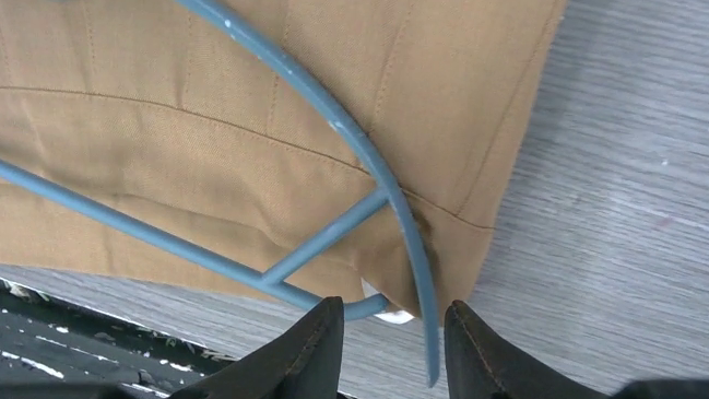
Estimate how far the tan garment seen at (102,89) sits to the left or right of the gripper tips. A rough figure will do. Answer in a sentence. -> The horizontal offset in the image from the tool tip to the tan garment is 11 cm to the left.
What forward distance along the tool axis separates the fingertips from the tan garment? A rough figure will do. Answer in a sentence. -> The approach-axis offset between the TCP and the tan garment is 9 cm.
